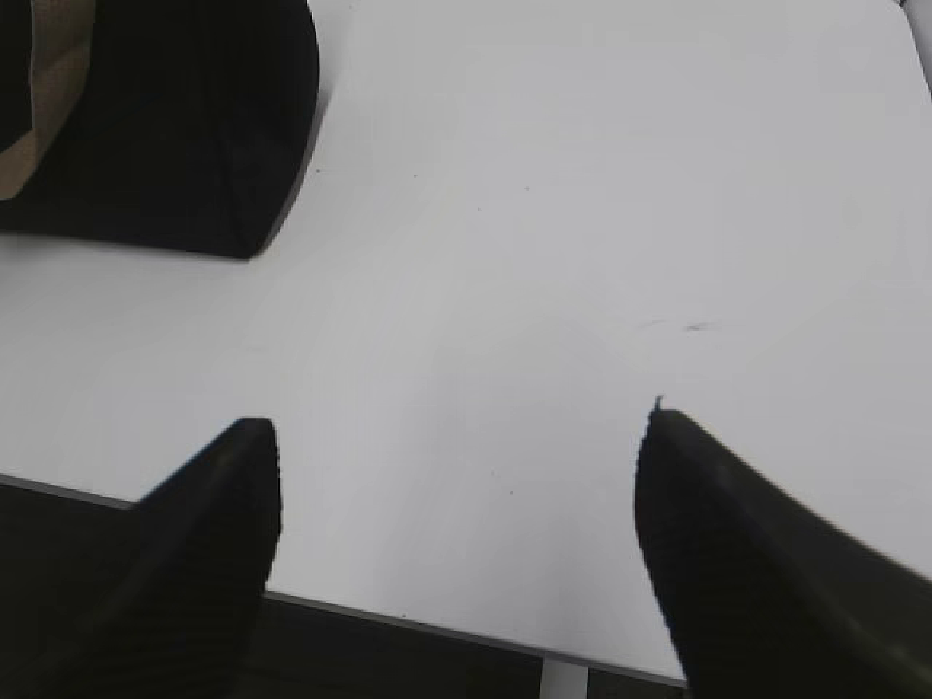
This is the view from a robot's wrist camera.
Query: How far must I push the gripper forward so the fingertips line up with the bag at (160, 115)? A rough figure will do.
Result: About 0.26 m
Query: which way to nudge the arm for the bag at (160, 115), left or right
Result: Left
